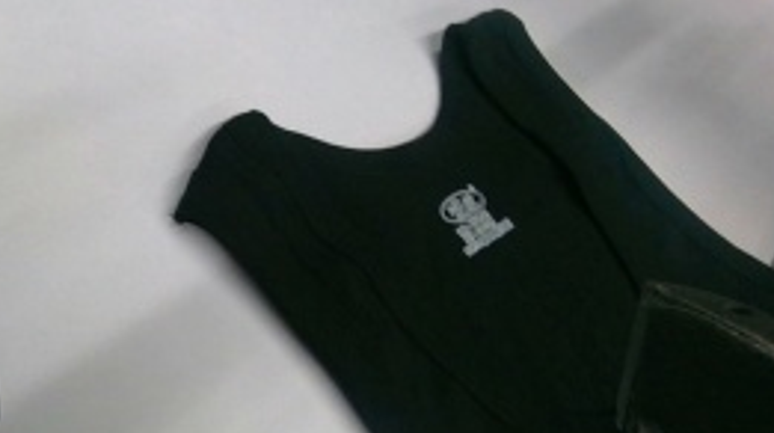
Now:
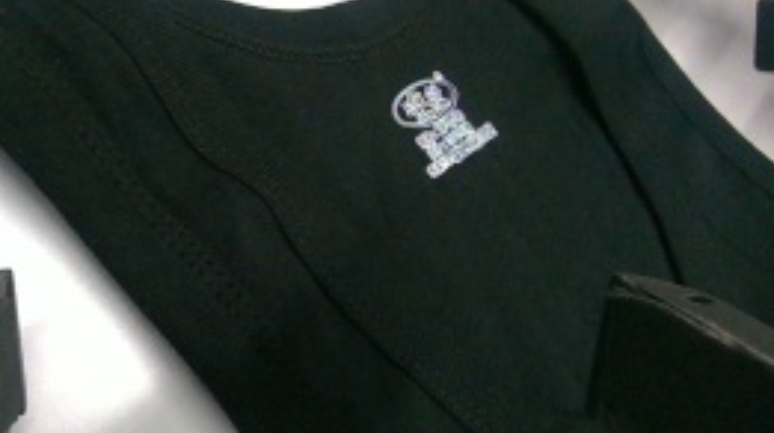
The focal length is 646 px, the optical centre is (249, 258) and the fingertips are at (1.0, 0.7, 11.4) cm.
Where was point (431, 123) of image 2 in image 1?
[466, 219]
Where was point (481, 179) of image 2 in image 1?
[502, 256]
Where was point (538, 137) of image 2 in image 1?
[544, 228]
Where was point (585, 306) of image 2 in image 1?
[577, 343]
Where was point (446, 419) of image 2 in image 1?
[479, 408]
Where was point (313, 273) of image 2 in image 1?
[394, 314]
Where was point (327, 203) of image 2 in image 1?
[400, 271]
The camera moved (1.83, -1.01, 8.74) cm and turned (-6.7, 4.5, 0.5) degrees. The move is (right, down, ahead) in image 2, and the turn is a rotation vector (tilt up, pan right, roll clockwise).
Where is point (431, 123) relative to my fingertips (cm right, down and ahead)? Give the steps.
In image 1: (466, 219)
Lens distortion: small, but the shift is too small to rely on once the turn is undone
Depth: about 16.3 cm
Right of the camera = (x - centre x) * depth / focal length = (431 - 249) * 16.3 / 646 = 4.6 cm
Down from the camera = (y - centre y) * depth / focal length = (123 - 258) * 16.3 / 646 = -3.4 cm
From the fingertips = (right, down, depth) - fingertips = (4.6, -3.4, 16.3) - (1.0, 0.7, 11.4) = (3.6, -4.1, 4.9) cm
If I closed now, would that point be between the fingertips? no
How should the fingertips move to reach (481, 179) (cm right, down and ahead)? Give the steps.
In image 1: (502, 256)
Lens distortion: small
Without the rotation = (502, 256) rotated by (6.7, -4.5, -0.5) degrees = (446, 179)
Shift in x = 446 - 481 = -35 px
Pixels from centre = 446 - 249 = 197 px
Depth = (focal length * move right - pixels from centre * move ahead) / shift = (646 * 1.83 - 197 * 8.74) / (-35) = (1182.18 - 1721.78) / (-35) = -539.6 / (-35) = 15.4 cm
Right of the camera = (x - centre x) * depth / focal length = (481 - 249) * 15.4 / 646 = 5.5 cm
Down from the camera = (y - centre y) * depth / focal length = (179 - 258) * 15.4 / 646 = -1.9 cm
From the fingertips = (right, down, depth) - fingertips = (5.5, -1.9, 15.4) - (1.0, 0.7, 11.4) = (4.5, -2.6, 4.0) cm
If I closed now, would that point be between the fingertips? no
